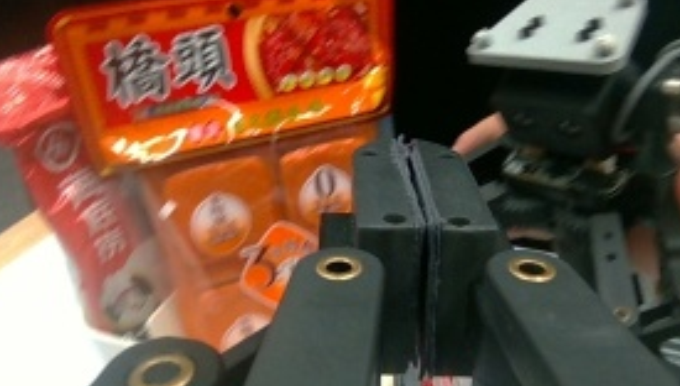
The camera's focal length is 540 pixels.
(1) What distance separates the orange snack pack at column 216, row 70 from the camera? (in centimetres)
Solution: Roughly 30.4 centimetres.
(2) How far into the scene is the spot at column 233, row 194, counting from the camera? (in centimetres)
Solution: Roughly 32.1 centimetres.
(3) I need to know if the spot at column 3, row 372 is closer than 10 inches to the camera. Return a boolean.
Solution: False
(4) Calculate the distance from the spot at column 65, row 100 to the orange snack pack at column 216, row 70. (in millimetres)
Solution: Roughly 77 millimetres.
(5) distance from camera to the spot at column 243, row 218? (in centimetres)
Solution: Roughly 32.6 centimetres.
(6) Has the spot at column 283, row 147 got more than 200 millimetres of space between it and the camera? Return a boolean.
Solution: True
